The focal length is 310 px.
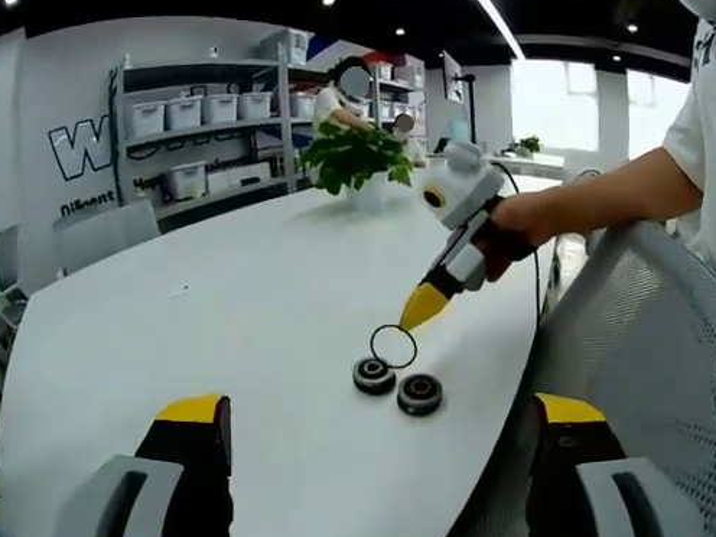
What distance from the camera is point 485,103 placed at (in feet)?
15.696

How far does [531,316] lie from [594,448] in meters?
0.357

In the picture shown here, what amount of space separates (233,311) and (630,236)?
0.549 metres

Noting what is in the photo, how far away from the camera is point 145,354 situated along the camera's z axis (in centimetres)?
35.6

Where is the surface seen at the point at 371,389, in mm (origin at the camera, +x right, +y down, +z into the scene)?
(11, 118, 283)

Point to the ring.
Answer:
(391, 344)

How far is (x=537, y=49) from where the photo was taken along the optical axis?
3738 millimetres

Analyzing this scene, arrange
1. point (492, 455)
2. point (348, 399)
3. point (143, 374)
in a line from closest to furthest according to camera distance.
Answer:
point (492, 455), point (348, 399), point (143, 374)

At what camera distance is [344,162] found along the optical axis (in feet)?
3.000

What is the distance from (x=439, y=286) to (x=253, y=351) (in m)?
0.247

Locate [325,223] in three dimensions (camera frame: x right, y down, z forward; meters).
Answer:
(-0.097, -0.133, 0.893)

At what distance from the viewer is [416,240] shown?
2.269 feet

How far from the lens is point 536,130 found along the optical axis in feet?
14.422

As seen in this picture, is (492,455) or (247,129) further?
(247,129)

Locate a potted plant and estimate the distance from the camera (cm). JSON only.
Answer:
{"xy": [357, 153], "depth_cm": 89.1}

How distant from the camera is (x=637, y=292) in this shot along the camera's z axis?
182 millimetres

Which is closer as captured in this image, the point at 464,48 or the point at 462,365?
the point at 462,365

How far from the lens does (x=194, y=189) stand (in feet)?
6.852

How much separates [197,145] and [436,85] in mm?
4765
